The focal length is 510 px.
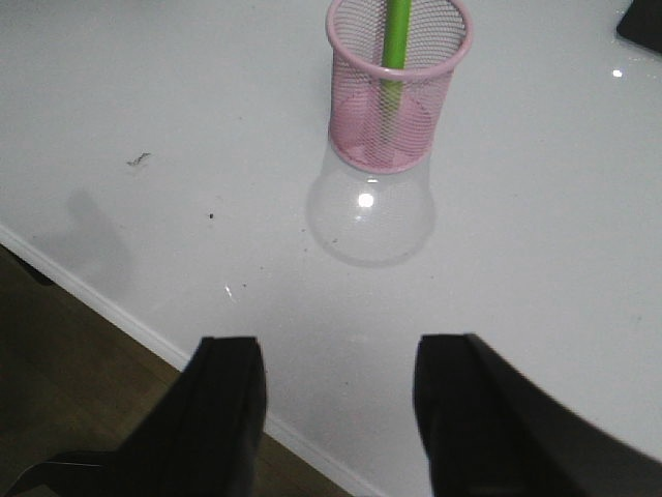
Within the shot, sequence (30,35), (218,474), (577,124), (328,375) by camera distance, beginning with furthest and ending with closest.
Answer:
(30,35), (577,124), (328,375), (218,474)

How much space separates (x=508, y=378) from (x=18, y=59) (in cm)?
47.1

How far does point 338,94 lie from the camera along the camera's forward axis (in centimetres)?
33.2

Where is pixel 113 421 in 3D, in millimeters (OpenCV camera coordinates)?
(-407, 352, 976)

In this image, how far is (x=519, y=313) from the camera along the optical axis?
327 mm

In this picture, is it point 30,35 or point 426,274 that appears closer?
point 426,274

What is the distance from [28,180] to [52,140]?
3.8 cm

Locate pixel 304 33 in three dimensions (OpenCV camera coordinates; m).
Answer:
(-0.020, -0.177, 0.448)

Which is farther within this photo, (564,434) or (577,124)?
(577,124)

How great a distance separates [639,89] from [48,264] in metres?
0.471

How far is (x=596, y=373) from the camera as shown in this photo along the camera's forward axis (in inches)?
12.17

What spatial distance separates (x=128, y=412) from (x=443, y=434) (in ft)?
3.376

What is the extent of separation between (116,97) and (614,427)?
41.2 centimetres

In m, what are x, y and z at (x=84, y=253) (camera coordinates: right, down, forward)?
(-0.161, 0.011, 0.339)

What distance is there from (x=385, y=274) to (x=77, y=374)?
0.899m

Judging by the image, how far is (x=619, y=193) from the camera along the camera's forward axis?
37.4 cm

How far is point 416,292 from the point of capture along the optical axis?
13.05 inches

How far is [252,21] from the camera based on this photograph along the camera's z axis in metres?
0.454

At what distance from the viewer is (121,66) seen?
0.422 meters

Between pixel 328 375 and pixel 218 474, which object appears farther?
pixel 328 375

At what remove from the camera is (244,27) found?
450 millimetres

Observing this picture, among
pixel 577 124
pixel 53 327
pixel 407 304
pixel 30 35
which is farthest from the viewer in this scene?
pixel 53 327

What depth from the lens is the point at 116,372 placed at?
1021 mm
